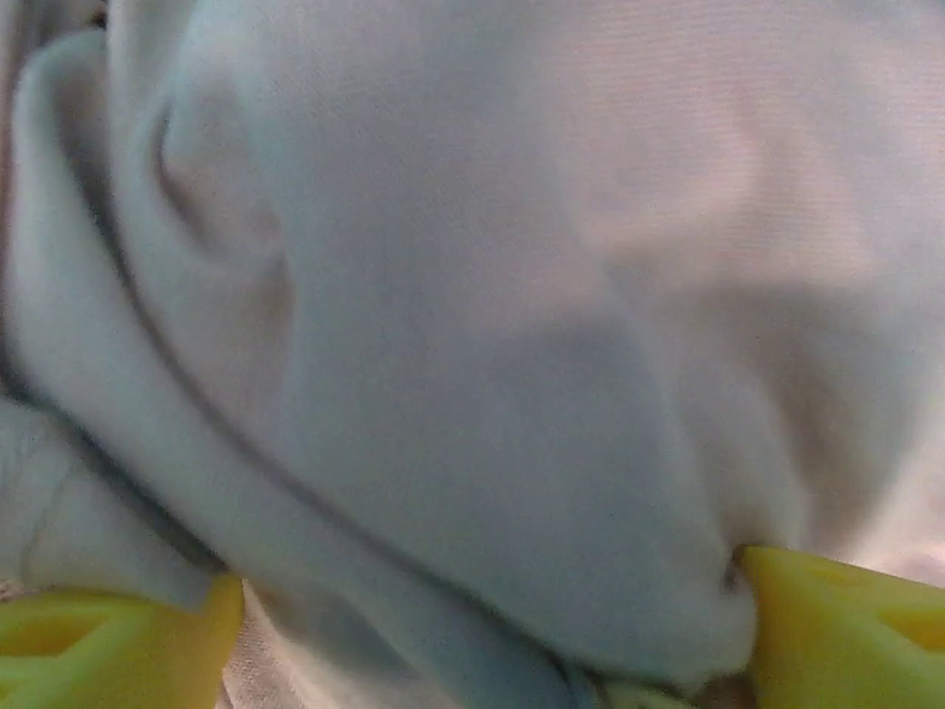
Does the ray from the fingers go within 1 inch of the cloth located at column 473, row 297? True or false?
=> false
